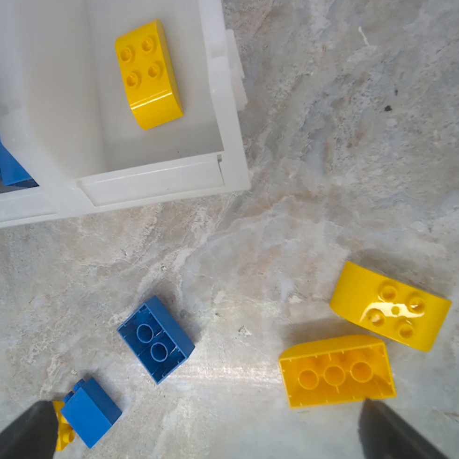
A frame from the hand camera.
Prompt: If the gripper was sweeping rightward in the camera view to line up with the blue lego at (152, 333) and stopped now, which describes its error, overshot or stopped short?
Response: overshot

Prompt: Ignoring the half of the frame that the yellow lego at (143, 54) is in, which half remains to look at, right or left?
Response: right

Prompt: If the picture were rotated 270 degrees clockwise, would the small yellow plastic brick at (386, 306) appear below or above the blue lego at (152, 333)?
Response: above

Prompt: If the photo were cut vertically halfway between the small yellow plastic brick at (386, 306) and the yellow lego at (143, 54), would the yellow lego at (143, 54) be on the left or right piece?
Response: left

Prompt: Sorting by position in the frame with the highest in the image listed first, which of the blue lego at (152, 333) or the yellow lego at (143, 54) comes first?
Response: the yellow lego

